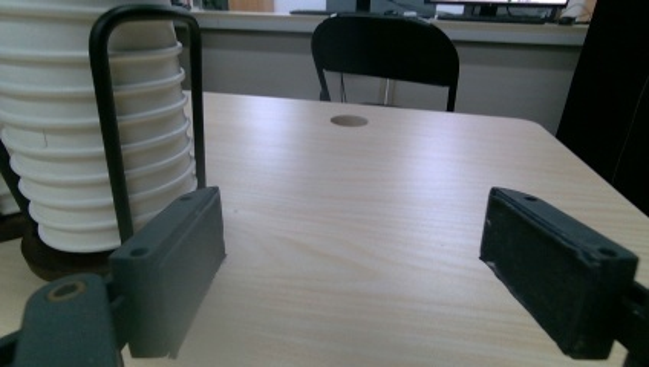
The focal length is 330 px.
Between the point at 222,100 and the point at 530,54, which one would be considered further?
the point at 530,54

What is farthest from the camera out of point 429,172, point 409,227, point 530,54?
point 530,54

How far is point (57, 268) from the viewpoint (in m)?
0.168

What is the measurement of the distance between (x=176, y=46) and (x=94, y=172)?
7.5 cm

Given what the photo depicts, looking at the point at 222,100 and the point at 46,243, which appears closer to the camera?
the point at 46,243

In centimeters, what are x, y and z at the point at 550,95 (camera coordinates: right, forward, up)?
(90.6, 132.2, 35.1)

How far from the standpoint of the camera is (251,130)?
1.283ft

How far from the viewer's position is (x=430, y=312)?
0.162 m

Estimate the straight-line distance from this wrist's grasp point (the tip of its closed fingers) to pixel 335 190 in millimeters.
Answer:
157

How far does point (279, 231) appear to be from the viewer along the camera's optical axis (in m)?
0.219

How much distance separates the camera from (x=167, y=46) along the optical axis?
16.4cm

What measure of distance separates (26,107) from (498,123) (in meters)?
0.471

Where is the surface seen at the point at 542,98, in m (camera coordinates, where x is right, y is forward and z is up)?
(0.881, 1.331, 0.341)

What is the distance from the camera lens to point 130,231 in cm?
16.6

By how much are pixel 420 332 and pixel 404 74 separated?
0.888m

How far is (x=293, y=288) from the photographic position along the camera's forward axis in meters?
0.175

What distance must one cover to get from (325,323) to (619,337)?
11.3 cm

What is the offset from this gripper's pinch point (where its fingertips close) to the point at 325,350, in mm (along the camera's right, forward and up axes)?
(-8, 30, -66)

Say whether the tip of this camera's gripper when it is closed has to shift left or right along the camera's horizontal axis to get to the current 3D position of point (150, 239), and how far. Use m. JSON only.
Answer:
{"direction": "left", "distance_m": 0.045}

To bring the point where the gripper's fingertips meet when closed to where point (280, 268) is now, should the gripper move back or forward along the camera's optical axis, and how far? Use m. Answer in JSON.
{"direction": "forward", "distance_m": 0.075}

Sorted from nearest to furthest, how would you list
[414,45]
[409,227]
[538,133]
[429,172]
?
1. [409,227]
2. [429,172]
3. [538,133]
4. [414,45]

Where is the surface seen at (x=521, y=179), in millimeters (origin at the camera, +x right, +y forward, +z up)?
(177, 297, 3)

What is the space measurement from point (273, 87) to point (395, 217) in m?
1.513

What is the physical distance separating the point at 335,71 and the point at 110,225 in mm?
961

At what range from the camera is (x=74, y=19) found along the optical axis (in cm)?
12.9

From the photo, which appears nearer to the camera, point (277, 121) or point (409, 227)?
point (409, 227)

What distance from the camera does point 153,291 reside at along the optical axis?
0.214 ft
